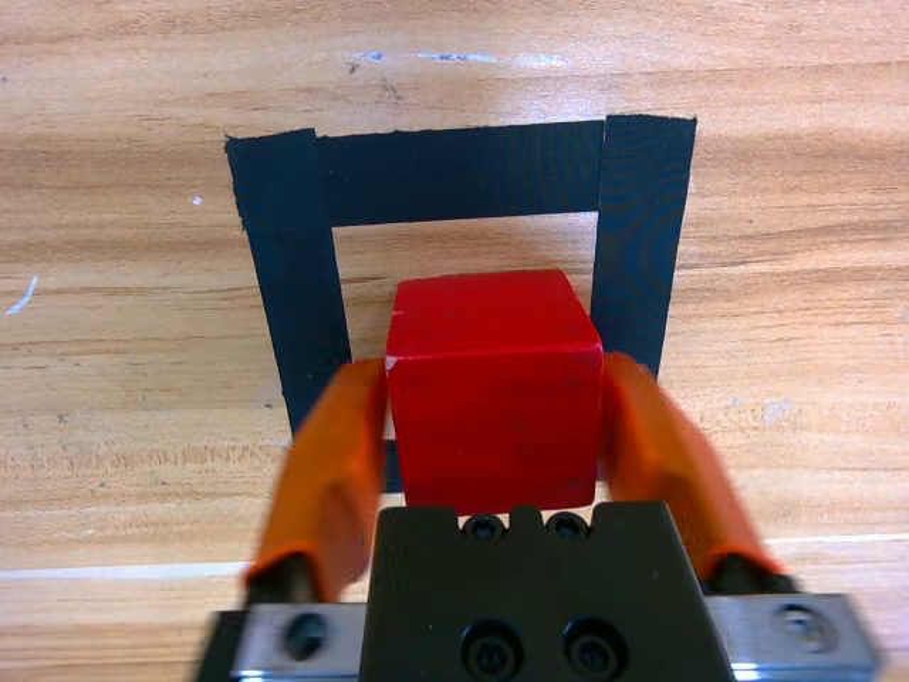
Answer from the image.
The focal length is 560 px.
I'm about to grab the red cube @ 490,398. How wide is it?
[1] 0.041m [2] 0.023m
[1] 0.041m
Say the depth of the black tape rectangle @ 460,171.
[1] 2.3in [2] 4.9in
[2] 4.9in
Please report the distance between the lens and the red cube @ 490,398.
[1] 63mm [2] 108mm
[2] 108mm
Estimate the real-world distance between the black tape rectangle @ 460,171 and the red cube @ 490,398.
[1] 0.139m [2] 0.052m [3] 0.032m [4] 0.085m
[2] 0.052m
